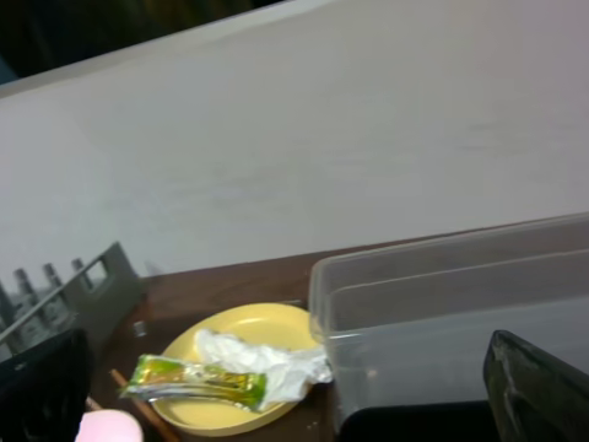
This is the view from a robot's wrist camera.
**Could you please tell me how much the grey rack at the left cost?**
The photo can't show its price.

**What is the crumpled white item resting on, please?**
On the yellow plate.

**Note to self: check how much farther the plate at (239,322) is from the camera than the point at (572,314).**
Estimated 22.8 cm.

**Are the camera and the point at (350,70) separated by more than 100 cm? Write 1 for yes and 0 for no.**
0

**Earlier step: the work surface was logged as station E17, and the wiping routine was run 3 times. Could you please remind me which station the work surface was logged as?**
Station E17.

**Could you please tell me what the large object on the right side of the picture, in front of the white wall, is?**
It is a clear plastic tub.

